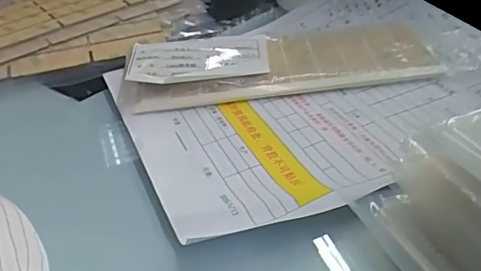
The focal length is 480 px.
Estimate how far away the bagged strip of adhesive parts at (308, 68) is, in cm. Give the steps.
Endpoints: (134, 87), (428, 50)
Physical span ≈ 21.5 cm
Span in pixels = √((428 − 134)² + (87 − 50)²) = 296 px
Distance from the camera = focal length × physical span / span in pixels = 480 × 21.5 / 296 = 34.9 cm
